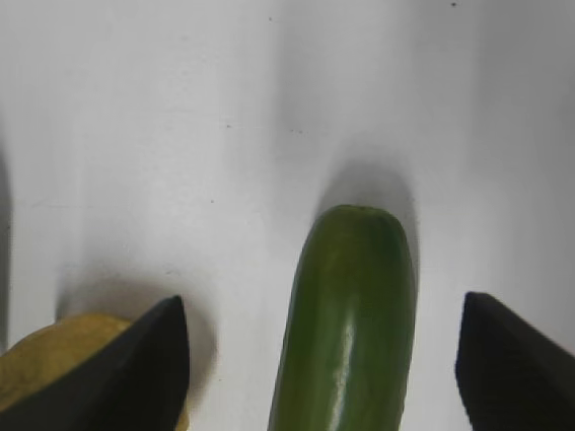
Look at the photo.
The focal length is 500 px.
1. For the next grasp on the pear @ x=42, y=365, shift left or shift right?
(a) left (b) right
(a) left
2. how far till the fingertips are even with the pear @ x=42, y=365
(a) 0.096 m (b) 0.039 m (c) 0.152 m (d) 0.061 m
(b) 0.039 m
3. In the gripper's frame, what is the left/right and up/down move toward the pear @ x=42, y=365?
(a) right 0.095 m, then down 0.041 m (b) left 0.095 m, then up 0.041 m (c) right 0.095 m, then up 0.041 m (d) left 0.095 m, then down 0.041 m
(d) left 0.095 m, then down 0.041 m
